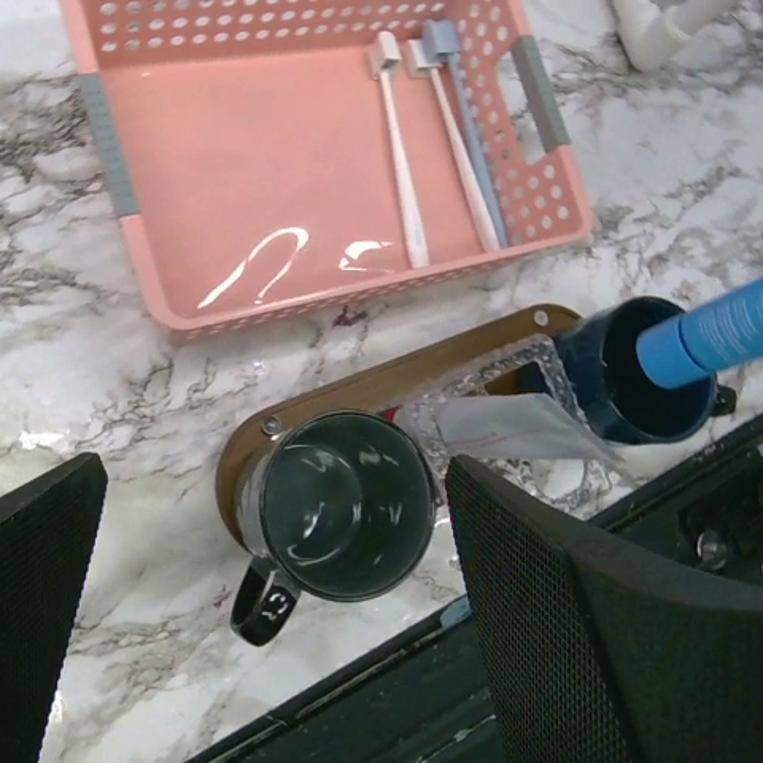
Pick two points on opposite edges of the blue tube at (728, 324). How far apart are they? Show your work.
Real span ~ 2.8 cm
Edge pixels: (717, 299), (746, 362)
Span in the image = sqrt((746 - 717)**2 + (362 - 299)**2) = 69 px
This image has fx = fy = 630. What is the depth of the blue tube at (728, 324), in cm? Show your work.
Depth = focal length * real span / span in the image = 630 * 2.8 / 69 = 25.6 cm
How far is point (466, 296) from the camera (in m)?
0.47
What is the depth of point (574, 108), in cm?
52.8
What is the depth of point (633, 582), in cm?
7.4
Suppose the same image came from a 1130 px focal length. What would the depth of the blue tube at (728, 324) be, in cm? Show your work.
Depth = focal length * real span / span in the image = 1130 * 2.8 / 69 = 45.9 cm
